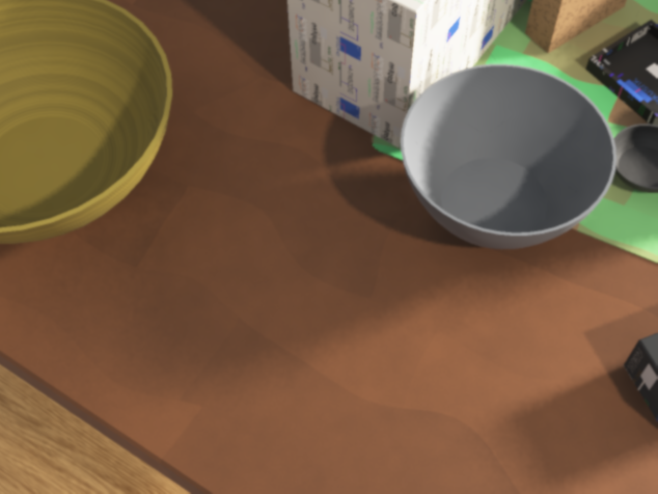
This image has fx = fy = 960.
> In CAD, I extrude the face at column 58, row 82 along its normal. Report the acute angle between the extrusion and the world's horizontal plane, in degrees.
51
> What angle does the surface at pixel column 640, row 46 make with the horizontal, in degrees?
0
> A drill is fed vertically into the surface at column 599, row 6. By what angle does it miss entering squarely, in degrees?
90
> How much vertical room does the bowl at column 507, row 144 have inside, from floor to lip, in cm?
5.6
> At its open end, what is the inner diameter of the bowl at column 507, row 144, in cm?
11.7
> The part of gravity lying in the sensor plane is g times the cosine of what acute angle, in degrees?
59
